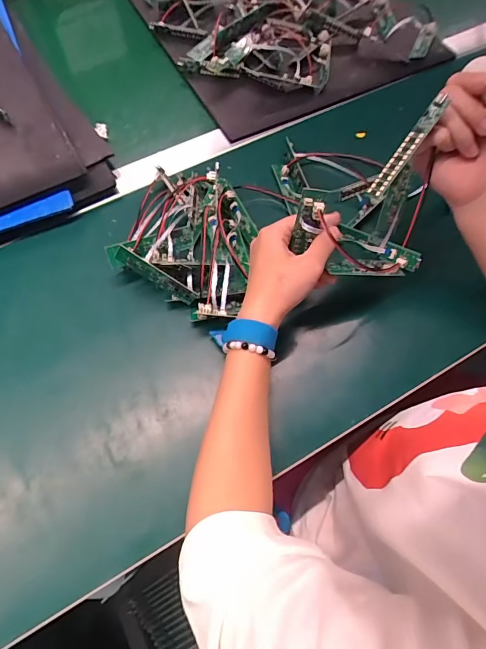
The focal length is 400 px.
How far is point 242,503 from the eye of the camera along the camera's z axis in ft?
0.96

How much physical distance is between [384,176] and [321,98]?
29.0cm

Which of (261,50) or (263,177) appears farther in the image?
(261,50)

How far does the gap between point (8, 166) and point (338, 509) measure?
52.6 cm

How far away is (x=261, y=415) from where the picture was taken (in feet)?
1.03

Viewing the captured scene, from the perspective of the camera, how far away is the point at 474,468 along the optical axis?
0.27m

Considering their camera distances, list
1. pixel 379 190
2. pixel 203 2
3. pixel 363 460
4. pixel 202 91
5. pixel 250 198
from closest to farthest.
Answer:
pixel 379 190, pixel 363 460, pixel 250 198, pixel 202 91, pixel 203 2

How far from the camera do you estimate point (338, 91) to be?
1.775ft

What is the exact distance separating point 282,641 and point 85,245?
15.05 inches

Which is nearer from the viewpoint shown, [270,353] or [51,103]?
[270,353]

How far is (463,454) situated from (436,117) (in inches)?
9.63

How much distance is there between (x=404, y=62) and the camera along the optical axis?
0.58m

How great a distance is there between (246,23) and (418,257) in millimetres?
443

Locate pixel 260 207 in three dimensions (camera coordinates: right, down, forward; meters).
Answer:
(0.020, -0.134, 0.457)

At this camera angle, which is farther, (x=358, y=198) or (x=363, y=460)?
(x=358, y=198)

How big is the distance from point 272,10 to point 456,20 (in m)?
0.28

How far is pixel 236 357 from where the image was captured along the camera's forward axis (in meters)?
0.31

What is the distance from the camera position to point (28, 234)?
1.400 feet

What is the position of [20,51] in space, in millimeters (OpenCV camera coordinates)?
(-282, -345, 505)

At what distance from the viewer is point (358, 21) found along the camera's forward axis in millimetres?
626

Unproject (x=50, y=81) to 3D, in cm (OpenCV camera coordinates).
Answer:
(-23.5, -29.5, 48.5)

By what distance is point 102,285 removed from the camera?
412mm

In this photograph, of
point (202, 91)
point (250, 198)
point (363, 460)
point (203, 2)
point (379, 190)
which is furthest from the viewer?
point (203, 2)
